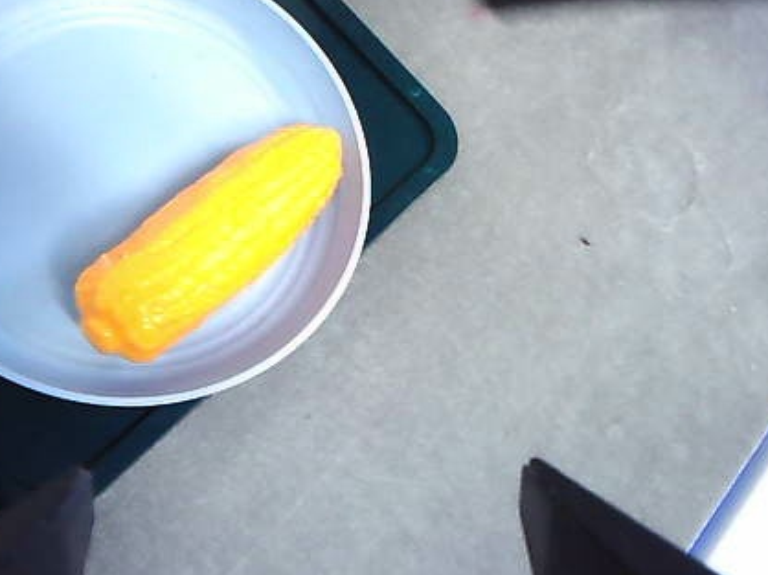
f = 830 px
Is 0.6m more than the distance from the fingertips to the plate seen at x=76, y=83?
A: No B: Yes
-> B: Yes
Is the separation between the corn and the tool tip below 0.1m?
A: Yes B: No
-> B: No
